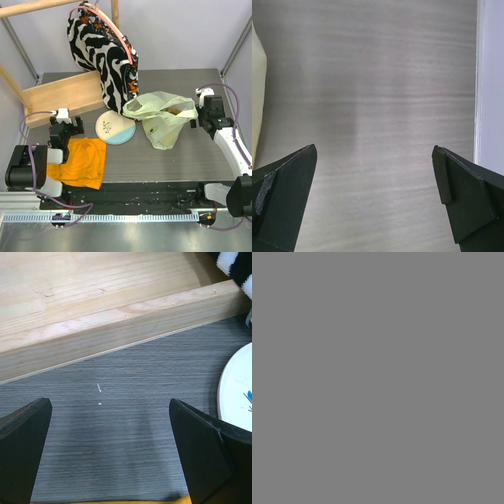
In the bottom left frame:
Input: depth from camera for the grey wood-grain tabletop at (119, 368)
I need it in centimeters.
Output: 23.0 centimeters
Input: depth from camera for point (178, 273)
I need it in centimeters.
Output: 30.1 centimeters
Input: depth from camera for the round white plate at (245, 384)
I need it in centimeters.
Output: 22.8 centimeters
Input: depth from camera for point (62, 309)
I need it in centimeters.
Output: 25.0 centimeters
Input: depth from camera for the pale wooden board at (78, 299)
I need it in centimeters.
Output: 25.9 centimeters
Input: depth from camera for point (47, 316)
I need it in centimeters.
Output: 24.2 centimeters
